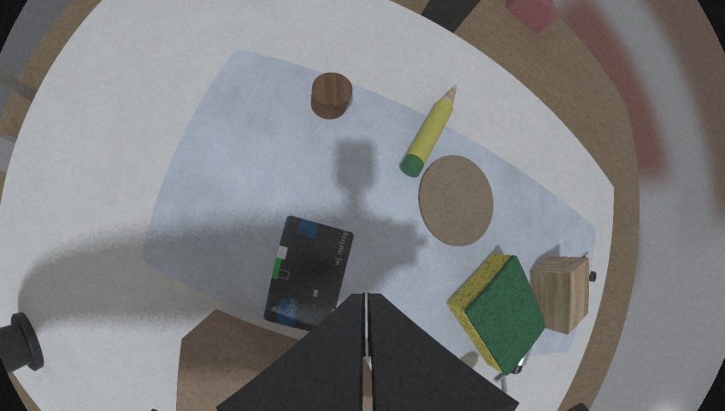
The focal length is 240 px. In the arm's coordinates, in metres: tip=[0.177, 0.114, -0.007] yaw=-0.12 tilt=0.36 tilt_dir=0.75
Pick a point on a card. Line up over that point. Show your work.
Card: at (307, 273)
Spot straight below the gripper: (339, 272)
Offset right in the image ≈ -0.024 m
Offset up in the image ≈ 0.000 m
Image right, in the arm's axes = (cos(yaw), sin(yaw)) = (cos(-0.12), sin(-0.12)) = (0.993, -0.120)
Image up, in the arm's axes = (-sin(yaw), cos(yaw)) = (0.120, 0.993)
Move = offset right × image right + offset up × image up = -0.024 × (0.993, -0.120) + 0.000 × (0.120, 0.993) = (-0.024, 0.003) m
Target = tip + move = (0.177, 0.114) + (-0.024, 0.003) = (0.153, 0.117) m
Length of the move = √((-0.024)² + 0.003²) = 0.024 m
Lined up to begin with (within 0.02 m)? 0.024 ≥ 0.02, so no
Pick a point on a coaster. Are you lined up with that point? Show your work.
Coaster: at (456, 200)
Spot straight below the gripper: (339, 272)
Offset right in the image ≈ 0.106 m
Offset up in the image ≈ 0.057 m
Image right, in the arm's axes = (cos(yaw), sin(yaw)) = (cos(-0.12), sin(-0.12)) = (0.993, -0.120)
Image up, in the arm's axes = (-sin(yaw), cos(yaw)) = (0.120, 0.993)
Move = offset right × image right + offset up × image up = 0.106 × (0.993, -0.120) + 0.057 × (0.120, 0.993) = (0.112, 0.044) m
Target = tip + move = (0.177, 0.114) + (0.112, 0.044) = (0.289, 0.158) m
Length of the move = √(0.112² + 0.044²) = 0.120 m
Lined up (within 0.02 m)? 0.120 ≥ 0.02, so no
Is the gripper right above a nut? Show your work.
Nut: at (592, 276)
Spot straight below the gripper: (339, 272)
Offset right in the image ≈ 0.405 m
Offset up in the image ≈ -0.062 m
Image right, in the arm's axes = (cos(yaw), sin(yaw)) = (cos(-0.12), sin(-0.12)) = (0.993, -0.120)
Image up, in the arm's axes = (-sin(yaw), cos(yaw)) = (0.120, 0.993)
Move = offset right × image right + offset up × image up = 0.405 × (0.993, -0.120) + (-0.062) × (0.120, 0.993) = (0.395, -0.110) m
Target = tip + move = (0.177, 0.114) + (0.395, -0.110) = (0.572, 0.004) m
Length of the move = √(0.395² + (-0.110)²) = 0.410 m
Lined up (within 0.02 m)? 0.410 ≥ 0.02, so no
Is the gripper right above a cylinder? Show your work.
Cylinder: at (331, 95)
Spot straight below the gripper: (339, 272)
Offset right in the image ≈ -0.009 m
Offset up in the image ≈ 0.134 m
Image right, in the arm's axes = (cos(yaw), sin(yaw)) = (cos(-0.12), sin(-0.12)) = (0.993, -0.120)
Image up, in the arm's axes = (-sin(yaw), cos(yaw)) = (0.120, 0.993)
Move = offset right × image right + offset up × image up = -0.009 × (0.993, -0.120) + 0.134 × (0.120, 0.993) = (0.007, 0.134) m
Target = tip + move = (0.177, 0.114) + (0.007, 0.134) = (0.184, 0.248) m
Length of the move = √(0.007² + 0.134²) = 0.134 m
Lined up (within 0.02 m)? 0.134 ≥ 0.02, so no
